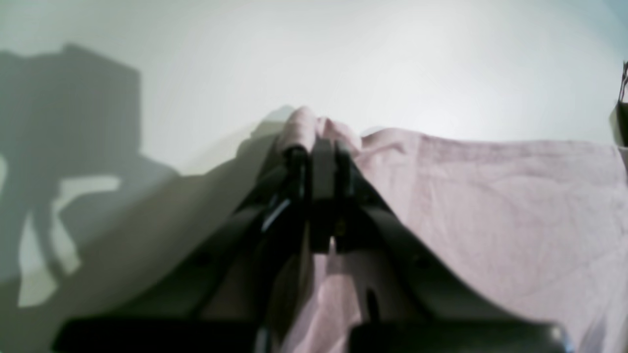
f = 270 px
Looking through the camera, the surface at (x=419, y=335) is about 3.9 cm away.
